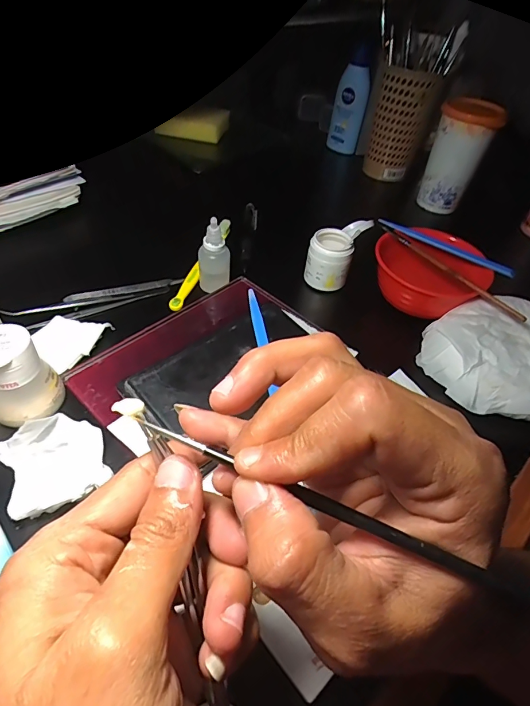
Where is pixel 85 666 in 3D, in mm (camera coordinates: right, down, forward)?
(-43, 74, 97)

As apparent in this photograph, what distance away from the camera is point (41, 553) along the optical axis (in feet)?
0.418

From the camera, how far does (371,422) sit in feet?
0.365

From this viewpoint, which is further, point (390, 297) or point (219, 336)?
point (390, 297)

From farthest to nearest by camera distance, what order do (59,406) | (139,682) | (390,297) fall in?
(390,297)
(59,406)
(139,682)

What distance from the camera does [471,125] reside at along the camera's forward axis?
48.0 centimetres

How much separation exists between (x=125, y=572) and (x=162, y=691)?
0.030 meters

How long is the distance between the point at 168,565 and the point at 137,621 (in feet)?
0.065

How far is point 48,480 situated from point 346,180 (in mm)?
634

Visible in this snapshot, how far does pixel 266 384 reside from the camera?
148 mm

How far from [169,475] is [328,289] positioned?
0.320 metres

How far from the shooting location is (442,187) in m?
0.552

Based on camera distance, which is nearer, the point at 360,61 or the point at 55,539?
the point at 55,539

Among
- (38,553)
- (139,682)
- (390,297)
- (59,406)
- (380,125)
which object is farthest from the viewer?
(380,125)

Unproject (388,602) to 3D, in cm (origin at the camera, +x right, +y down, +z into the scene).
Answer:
(3.6, 7.3, 12.1)

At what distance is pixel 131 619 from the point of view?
0.106m

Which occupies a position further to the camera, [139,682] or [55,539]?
[55,539]

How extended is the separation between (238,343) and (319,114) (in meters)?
0.595

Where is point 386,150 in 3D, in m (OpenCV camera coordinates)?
(0.177, -0.295, 0.600)

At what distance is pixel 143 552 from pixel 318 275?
1.115ft

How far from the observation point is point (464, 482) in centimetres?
11.7

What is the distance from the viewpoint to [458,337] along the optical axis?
35.1 cm

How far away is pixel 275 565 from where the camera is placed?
108 millimetres
